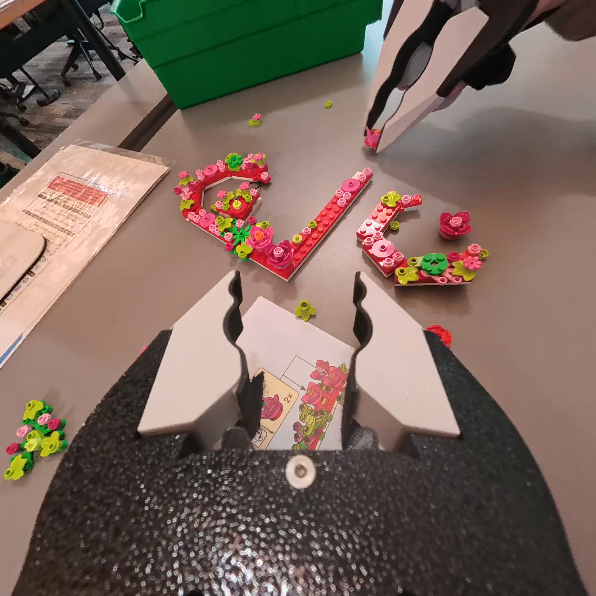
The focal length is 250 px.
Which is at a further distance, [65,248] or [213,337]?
[65,248]

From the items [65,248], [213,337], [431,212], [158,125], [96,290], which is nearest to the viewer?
[213,337]

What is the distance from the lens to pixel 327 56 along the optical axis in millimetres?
329

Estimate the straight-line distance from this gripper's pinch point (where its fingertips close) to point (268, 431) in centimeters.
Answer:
10.0

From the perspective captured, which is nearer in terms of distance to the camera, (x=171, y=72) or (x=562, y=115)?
(x=562, y=115)

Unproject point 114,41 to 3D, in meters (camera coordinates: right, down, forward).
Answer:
(-1.927, -2.688, 2.620)

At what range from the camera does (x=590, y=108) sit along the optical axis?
22.1cm

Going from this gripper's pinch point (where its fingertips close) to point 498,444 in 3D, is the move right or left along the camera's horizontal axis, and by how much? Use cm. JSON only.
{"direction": "right", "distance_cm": 4.6}

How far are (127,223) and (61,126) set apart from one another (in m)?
3.072

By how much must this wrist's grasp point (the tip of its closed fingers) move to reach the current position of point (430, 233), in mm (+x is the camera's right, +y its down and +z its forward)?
(105, -36, 47)

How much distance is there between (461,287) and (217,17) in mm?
381

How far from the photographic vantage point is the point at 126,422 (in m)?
0.062

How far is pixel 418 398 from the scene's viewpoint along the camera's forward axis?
2.67 inches

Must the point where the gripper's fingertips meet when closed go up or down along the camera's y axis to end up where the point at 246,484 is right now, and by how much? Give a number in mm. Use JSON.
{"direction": "down", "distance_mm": 51}

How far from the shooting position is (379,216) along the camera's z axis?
7.96 inches

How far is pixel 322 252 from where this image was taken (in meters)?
0.211

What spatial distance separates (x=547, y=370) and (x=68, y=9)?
2.354 ft

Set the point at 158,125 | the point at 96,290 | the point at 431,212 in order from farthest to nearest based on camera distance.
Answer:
the point at 158,125 > the point at 96,290 > the point at 431,212

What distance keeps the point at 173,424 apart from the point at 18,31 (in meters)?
1.916

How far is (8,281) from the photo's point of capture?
260 millimetres

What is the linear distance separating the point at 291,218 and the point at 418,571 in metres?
0.228

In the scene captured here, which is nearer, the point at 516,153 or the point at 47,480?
the point at 47,480

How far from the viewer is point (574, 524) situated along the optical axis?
11.8cm

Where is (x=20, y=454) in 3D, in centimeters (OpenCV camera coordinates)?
(-20.2, 11.4, 18.2)

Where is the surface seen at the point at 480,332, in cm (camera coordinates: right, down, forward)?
(11.8, 2.2, 16.2)

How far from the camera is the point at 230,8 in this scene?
0.273 metres

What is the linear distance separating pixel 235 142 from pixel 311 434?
12.57 inches
